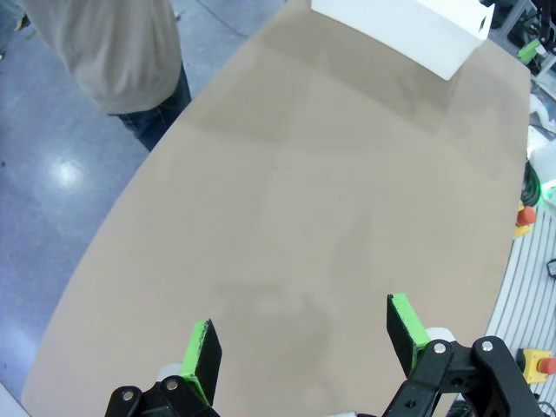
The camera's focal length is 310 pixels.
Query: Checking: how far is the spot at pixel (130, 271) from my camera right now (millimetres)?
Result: Around 404 millimetres
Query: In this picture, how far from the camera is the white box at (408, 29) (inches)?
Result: Around 19 inches
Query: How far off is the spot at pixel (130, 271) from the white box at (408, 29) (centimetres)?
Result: Around 63 centimetres
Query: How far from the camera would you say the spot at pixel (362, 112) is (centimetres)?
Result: Around 50 centimetres
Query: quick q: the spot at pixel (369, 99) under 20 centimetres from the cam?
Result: No
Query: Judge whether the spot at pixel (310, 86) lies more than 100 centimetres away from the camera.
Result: No
